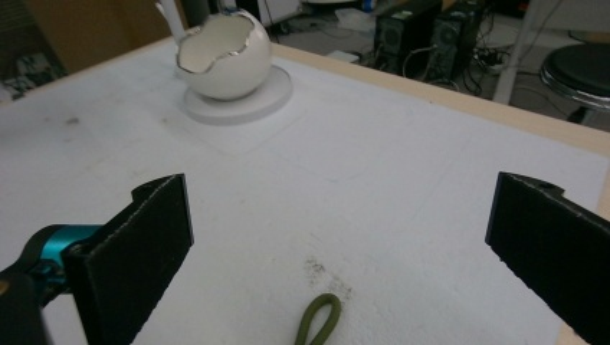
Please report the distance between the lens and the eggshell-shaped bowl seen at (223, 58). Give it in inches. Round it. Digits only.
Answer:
15
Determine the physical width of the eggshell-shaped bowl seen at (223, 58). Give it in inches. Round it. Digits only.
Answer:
5
